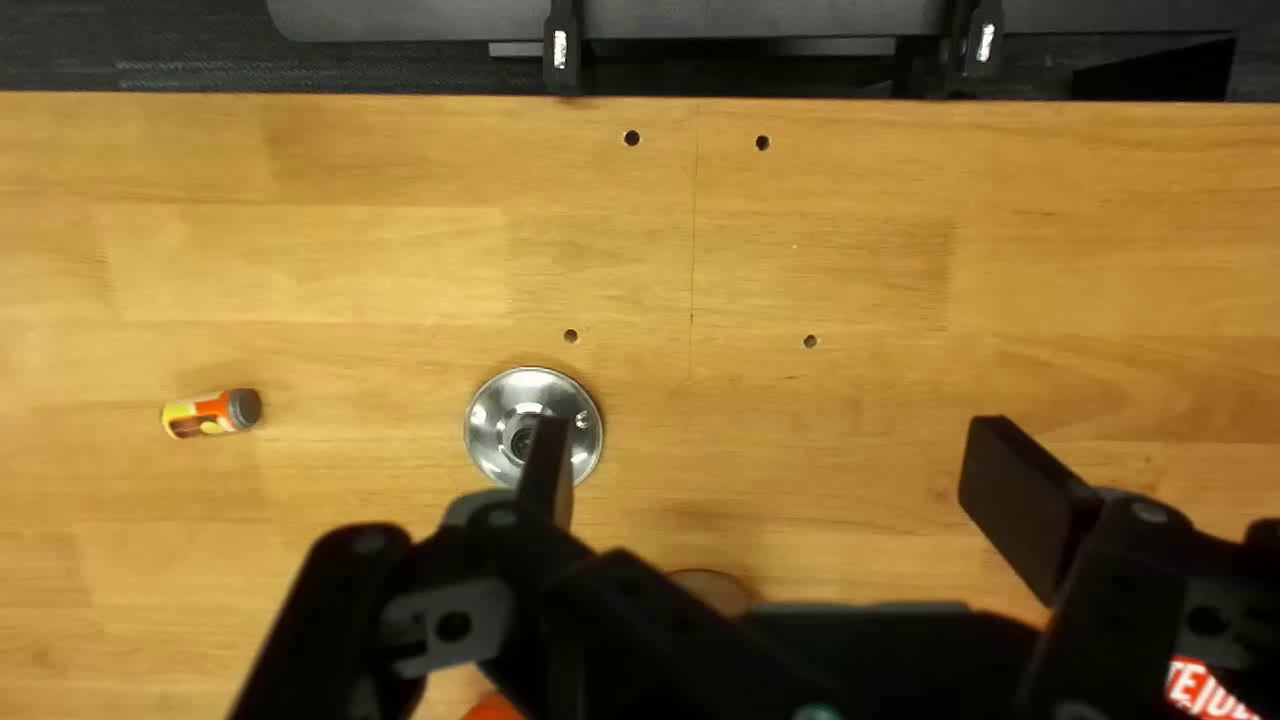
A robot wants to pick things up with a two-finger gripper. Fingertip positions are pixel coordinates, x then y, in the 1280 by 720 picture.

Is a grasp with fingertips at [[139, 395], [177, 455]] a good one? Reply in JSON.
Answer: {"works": false, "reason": "misses"}

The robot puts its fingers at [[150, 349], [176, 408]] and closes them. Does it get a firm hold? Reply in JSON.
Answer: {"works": false, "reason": "finger_hits_object"}

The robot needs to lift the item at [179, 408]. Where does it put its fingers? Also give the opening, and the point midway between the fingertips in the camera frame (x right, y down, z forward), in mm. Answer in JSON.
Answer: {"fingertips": [[209, 375], [229, 437]], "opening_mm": 47, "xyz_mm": [-292, 30, 508]}

